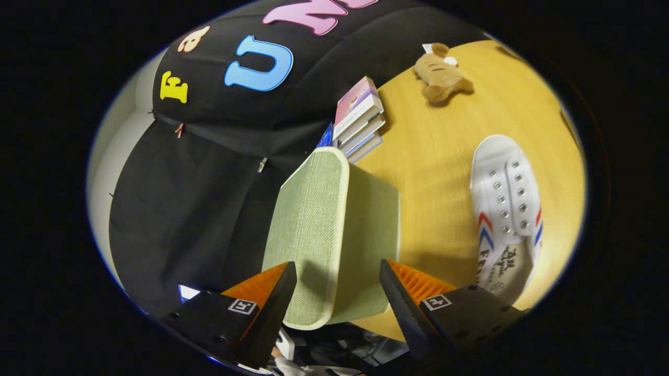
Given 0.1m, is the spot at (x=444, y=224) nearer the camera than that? Nope
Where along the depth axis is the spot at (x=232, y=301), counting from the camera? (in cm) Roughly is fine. Roughly 6cm.
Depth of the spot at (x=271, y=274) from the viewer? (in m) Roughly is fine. Maybe 0.11m.
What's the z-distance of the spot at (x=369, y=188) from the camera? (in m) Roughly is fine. It's about 0.25m away.
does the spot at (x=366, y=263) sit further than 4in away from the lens Yep
